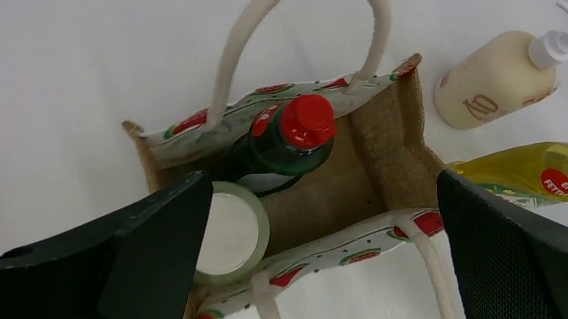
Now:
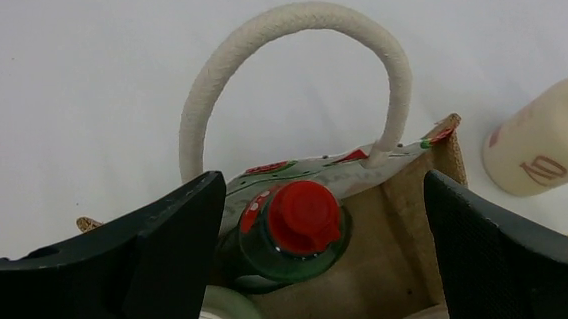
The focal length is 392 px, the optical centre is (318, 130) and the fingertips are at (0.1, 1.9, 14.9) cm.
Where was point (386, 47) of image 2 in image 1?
out of view
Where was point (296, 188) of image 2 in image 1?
[306, 99]
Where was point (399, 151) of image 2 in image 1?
[373, 81]
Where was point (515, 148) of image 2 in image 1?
[460, 88]
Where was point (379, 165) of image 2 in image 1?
[356, 92]
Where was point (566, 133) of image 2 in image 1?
[500, 76]
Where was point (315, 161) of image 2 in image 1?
[308, 85]
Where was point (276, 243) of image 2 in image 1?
[287, 141]
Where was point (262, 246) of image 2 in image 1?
[272, 146]
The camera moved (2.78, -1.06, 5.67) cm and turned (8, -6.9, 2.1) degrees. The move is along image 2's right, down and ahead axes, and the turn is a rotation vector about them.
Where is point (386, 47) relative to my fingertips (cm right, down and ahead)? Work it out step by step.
In image 1: out of view, so can't triangulate
Depth by eye ≈ 15.5 cm
Right of the camera = (x − centre x) × depth ÷ focal length = (386 − 318) × 15.5 ÷ 392 = 2.7 cm
Down from the camera = (y − centre y) × depth ÷ focal length = (47 − 130) × 15.5 ÷ 392 = -3.3 cm
Offset = (right, down, depth) − fingertips = (2.7, -3.3, 15.5) − (0.1, 1.9, 14.9) = (2.6, -5.2, 0.6) cm
Would closing now pinch that exact spot? no
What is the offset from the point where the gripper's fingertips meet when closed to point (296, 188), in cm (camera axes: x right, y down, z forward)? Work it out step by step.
In image 1: (306, 99)
Lens distortion: small
Corrected for the turn = (306, 99) rotated by (-8, 6.9, -2.1) degrees = (353, 153)
Shift in x = 353 − 296 = 57 px
Pixels from centre = 353 − 318 = 35 px
Depth = (focal length × move right − pixels from centre × move ahead) ÷ shift = (392 × 2.78 − 35 × 5.67) ÷ 57 = (1089.76 − 198.45) ÷ 57 = 891.31 ÷ 57 = 15.6 cm
Right of the camera = (x − centre x) × depth ÷ focal length = (296 − 318) × 15.6 ÷ 392 = -0.9 cm
Down from the camera = (y − centre y) × depth ÷ focal length = (188 − 130) × 15.6 ÷ 392 = 2.3 cm
Offset = (right, down, depth) − fingertips = (-0.9, 2.3, 15.6) − (0.1, 1.9, 14.9) = (-1.0, 0.4, 0.7) cm
Would closing now pinch that exact spot? yes
